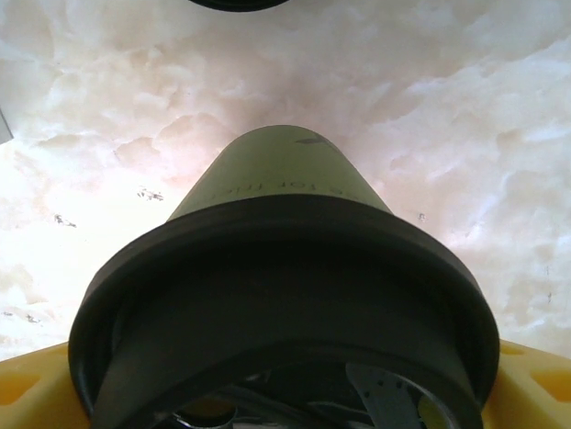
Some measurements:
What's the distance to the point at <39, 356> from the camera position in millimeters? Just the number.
76
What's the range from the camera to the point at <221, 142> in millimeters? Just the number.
183
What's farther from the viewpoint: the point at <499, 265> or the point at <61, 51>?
point at <499, 265>
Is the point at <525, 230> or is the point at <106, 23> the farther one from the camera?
point at <525, 230>
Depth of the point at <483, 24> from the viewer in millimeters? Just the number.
162
